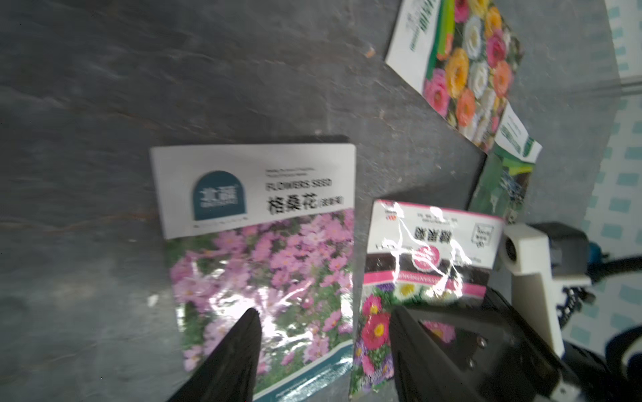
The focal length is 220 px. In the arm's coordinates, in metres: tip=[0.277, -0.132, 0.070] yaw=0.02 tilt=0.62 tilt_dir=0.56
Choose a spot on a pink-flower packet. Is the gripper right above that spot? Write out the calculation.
Pink-flower packet: pixel (257, 244)
Spot straight below the gripper: (278, 268)
Offset right in the image: about -0.012 m
Offset up in the image: about 0.017 m
Image right, in the arm's axes = (cos(yaw), sin(yaw)) = (cos(0.02), sin(0.02)) = (1.000, 0.020)
Image up, in the arm's axes = (-sin(yaw), cos(yaw)) = (-0.020, 1.000)
Move = offset right * image right + offset up * image up = -0.012 * (1.000, 0.020) + 0.017 * (-0.020, 1.000) = (-0.012, 0.017) m
New position = tip + move = (0.277, -0.132) + (-0.012, 0.017) = (0.265, -0.115) m
Distance to move = sqrt((-0.012)^2 + 0.017^2) = 0.021 m
Lined up (within 0.02 m)? 0.021 >= 0.02, so no
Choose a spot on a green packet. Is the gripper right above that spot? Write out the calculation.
Green packet: pixel (503, 181)
Spot straight below the gripper: (278, 268)
Offset right in the image: about 0.299 m
Offset up in the image: about 0.034 m
Image right, in the arm's axes = (cos(yaw), sin(yaw)) = (cos(0.02), sin(0.02)) = (1.000, 0.020)
Image up, in the arm's axes = (-sin(yaw), cos(yaw)) = (-0.020, 1.000)
Move = offset right * image right + offset up * image up = 0.299 * (1.000, 0.020) + 0.034 * (-0.020, 1.000) = (0.298, 0.040) m
New position = tip + move = (0.277, -0.132) + (0.298, 0.040) = (0.575, -0.092) m
Distance to move = sqrt(0.298^2 + 0.040^2) = 0.301 m
Lined up (within 0.02 m)? 0.301 >= 0.02, so no
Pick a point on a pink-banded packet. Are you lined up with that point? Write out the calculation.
Pink-banded packet: pixel (417, 271)
Spot straight below the gripper: (278, 268)
Offset right in the image: about 0.118 m
Offset up in the image: about -0.027 m
Image right, in the arm's axes = (cos(yaw), sin(yaw)) = (cos(0.02), sin(0.02)) = (1.000, 0.020)
Image up, in the arm's axes = (-sin(yaw), cos(yaw)) = (-0.020, 1.000)
Move = offset right * image right + offset up * image up = 0.118 * (1.000, 0.020) + (-0.027) * (-0.020, 1.000) = (0.119, -0.025) m
New position = tip + move = (0.277, -0.132) + (0.119, -0.025) = (0.396, -0.157) m
Distance to move = sqrt(0.119^2 + (-0.025)^2) = 0.122 m
Lined up (within 0.02 m)? 0.122 >= 0.02, so no
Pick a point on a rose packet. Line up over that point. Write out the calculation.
Rose packet: pixel (461, 62)
Spot straight below the gripper: (278, 268)
Offset right in the image: about 0.181 m
Offset up in the image: about 0.143 m
Image right, in the arm's axes = (cos(yaw), sin(yaw)) = (cos(0.02), sin(0.02)) = (1.000, 0.020)
Image up, in the arm's axes = (-sin(yaw), cos(yaw)) = (-0.020, 1.000)
Move = offset right * image right + offset up * image up = 0.181 * (1.000, 0.020) + 0.143 * (-0.020, 1.000) = (0.178, 0.147) m
New position = tip + move = (0.277, -0.132) + (0.178, 0.147) = (0.455, 0.015) m
Distance to move = sqrt(0.178^2 + 0.147^2) = 0.231 m
Lined up before moving (within 0.02 m)? 0.231 >= 0.02, so no
